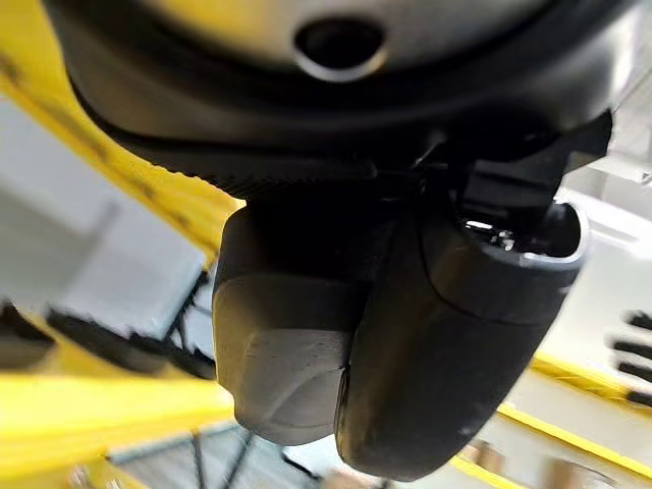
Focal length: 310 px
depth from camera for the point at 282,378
Around 91 mm.

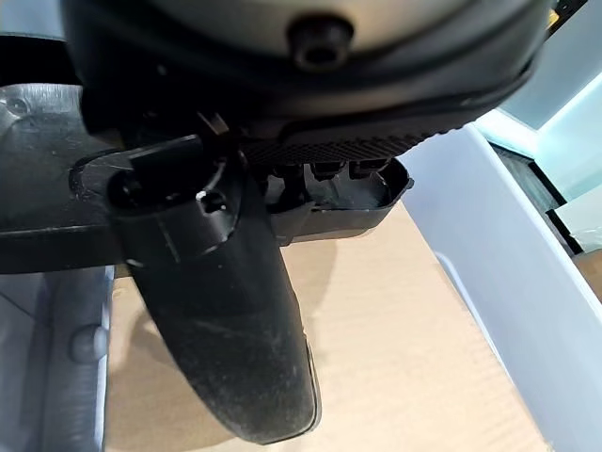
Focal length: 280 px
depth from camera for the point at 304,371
Around 88 mm.

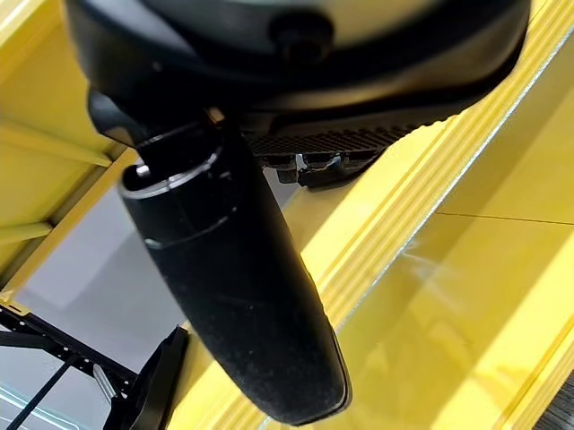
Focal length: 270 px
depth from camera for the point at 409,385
Around 475 mm.

